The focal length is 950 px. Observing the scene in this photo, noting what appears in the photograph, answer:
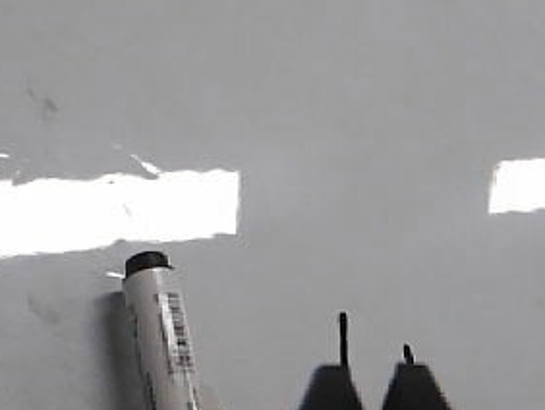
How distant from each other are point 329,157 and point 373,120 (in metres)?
0.03

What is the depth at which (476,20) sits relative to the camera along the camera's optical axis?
44.8 cm

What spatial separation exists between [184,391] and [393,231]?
12.4 centimetres

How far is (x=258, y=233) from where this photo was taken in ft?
1.10

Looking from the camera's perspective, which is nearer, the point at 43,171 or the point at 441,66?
the point at 43,171

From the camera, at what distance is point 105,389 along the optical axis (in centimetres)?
28.6

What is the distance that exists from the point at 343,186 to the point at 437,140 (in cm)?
6.1

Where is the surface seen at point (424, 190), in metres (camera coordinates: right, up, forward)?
(0.062, 0.006, 0.384)

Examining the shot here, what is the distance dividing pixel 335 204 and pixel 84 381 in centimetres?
11.8

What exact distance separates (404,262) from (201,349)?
0.310 feet

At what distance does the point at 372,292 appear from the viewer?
0.35 meters

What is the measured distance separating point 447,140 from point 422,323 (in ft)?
0.29

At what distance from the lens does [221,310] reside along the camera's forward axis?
1.037 ft

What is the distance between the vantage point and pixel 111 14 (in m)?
0.34

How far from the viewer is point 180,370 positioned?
276mm

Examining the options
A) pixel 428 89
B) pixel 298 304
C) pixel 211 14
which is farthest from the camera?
pixel 428 89

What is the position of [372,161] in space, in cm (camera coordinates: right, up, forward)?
(3.9, 1.7, 37.6)

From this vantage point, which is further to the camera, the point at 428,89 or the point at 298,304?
the point at 428,89

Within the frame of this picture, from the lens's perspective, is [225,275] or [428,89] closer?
[225,275]

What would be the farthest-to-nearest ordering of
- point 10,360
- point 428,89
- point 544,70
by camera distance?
point 544,70 > point 428,89 > point 10,360

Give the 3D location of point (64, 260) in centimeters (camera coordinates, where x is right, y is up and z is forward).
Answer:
(-6.2, -1.6, 29.8)

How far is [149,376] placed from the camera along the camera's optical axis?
0.28 metres

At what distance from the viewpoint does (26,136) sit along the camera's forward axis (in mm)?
308
